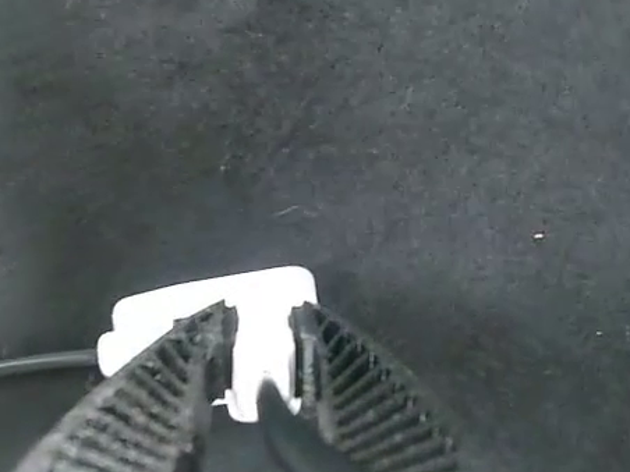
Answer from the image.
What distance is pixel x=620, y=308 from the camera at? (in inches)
6.3

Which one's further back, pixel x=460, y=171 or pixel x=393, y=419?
pixel x=460, y=171

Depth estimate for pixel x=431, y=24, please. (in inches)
6.6

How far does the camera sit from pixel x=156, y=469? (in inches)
3.4

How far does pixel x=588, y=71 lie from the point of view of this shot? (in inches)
6.4

